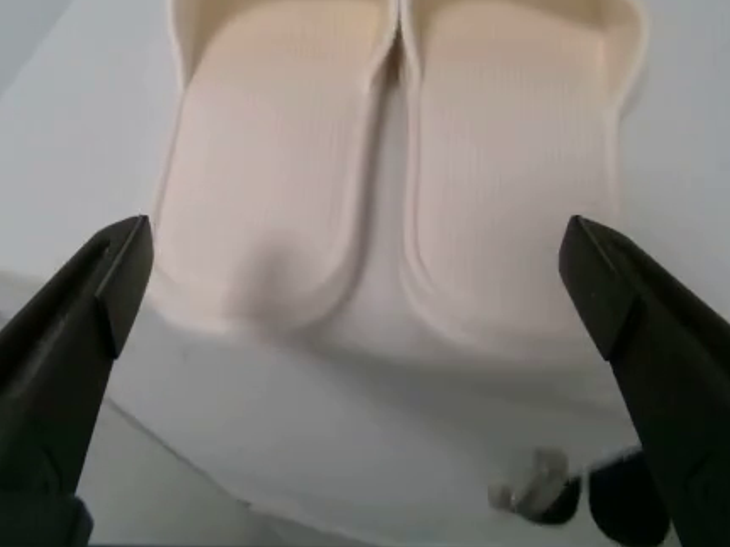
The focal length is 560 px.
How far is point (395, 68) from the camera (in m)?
0.247
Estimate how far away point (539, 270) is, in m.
0.196
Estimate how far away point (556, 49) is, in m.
0.254
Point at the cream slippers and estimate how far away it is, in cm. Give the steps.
Pixel: (266, 161)
Edges: (178, 128), (615, 161)
Span in the image = sqrt((615 - 178)**2 + (161 - 128)**2) = 438 px
Real span ~ 17.4 cm
Distance = focal length * real span / span in the image = 560 * 17.4 / 438 = 22.2 cm
